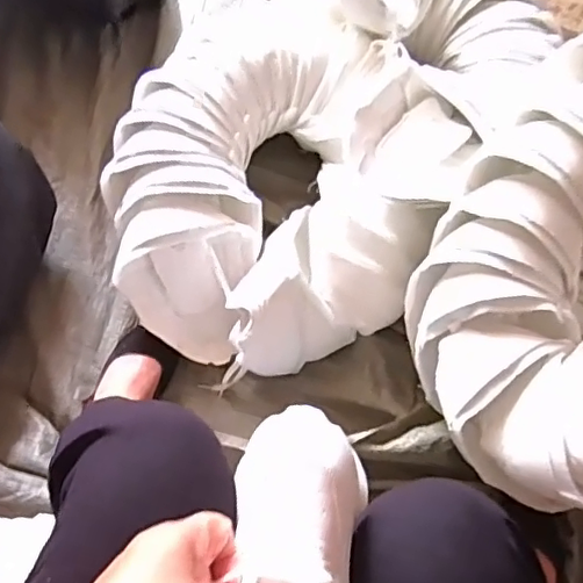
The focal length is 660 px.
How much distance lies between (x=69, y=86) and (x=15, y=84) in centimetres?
8.5

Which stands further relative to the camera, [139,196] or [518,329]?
[139,196]

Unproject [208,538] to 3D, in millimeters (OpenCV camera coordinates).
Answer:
(-46, 136, 351)

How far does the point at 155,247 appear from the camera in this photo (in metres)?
0.89

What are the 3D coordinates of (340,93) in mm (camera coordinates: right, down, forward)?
(67, -275, 968)

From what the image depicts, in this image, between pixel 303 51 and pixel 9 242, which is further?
pixel 303 51

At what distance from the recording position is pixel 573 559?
0.81 meters

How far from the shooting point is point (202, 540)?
1.134 ft

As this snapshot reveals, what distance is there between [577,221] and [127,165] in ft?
1.91

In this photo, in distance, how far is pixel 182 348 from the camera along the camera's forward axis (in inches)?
35.74

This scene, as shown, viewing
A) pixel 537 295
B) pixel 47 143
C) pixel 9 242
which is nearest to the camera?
pixel 537 295

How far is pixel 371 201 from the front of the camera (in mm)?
884

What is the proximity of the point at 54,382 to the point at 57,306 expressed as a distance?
11.4 cm

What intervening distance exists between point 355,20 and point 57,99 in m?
0.51

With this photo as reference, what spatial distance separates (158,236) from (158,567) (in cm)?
62.1

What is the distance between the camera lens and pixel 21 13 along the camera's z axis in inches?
44.56

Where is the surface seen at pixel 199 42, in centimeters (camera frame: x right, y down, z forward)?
(-13.8, -36.1, 100.2)

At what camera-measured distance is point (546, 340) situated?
0.79 meters

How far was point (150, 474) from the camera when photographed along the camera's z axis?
0.40 m

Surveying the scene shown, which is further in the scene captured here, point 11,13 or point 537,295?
point 11,13

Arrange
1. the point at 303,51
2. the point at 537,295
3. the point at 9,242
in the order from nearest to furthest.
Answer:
the point at 537,295
the point at 9,242
the point at 303,51

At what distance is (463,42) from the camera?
3.563 feet

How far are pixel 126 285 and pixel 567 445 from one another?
563 millimetres
